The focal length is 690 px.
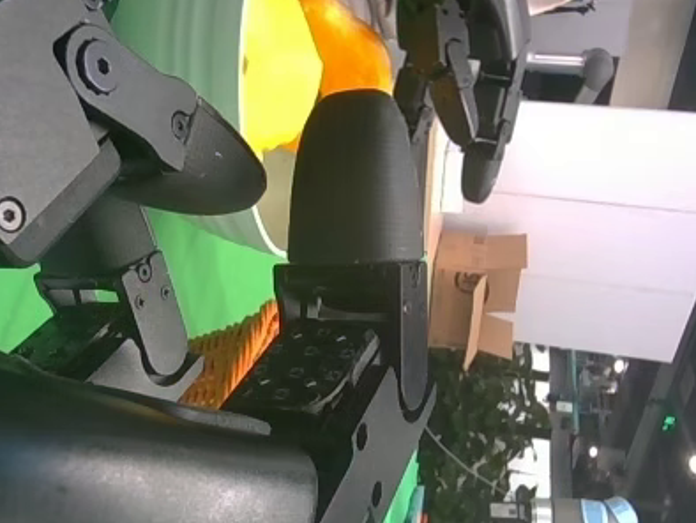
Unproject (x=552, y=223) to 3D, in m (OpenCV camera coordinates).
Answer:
(0.738, -0.135, 2.527)

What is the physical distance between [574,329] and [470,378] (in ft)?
5.158

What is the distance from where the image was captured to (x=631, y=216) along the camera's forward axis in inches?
97.10

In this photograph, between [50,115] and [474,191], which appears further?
[474,191]

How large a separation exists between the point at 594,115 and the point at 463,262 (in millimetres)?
638

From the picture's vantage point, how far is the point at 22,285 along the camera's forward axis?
1.022 feet

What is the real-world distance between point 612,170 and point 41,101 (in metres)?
2.485

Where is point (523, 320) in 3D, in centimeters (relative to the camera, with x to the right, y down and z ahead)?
(70.4, 24.1, 277.8)

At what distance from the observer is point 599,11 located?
4.622 m

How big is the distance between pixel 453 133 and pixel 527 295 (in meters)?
2.344

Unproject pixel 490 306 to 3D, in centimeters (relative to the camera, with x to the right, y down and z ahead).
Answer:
(52.5, 17.0, 256.3)

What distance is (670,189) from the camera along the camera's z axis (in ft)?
7.839

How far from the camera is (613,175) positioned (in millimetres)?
2394

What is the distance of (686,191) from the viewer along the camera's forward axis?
7.825ft

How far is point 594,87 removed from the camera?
8.737 ft

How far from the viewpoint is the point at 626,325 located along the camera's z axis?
2727 millimetres

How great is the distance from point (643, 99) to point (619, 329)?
9.413 feet

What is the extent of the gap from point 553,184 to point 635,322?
70.1 centimetres

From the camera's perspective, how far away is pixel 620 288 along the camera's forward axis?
2.636m
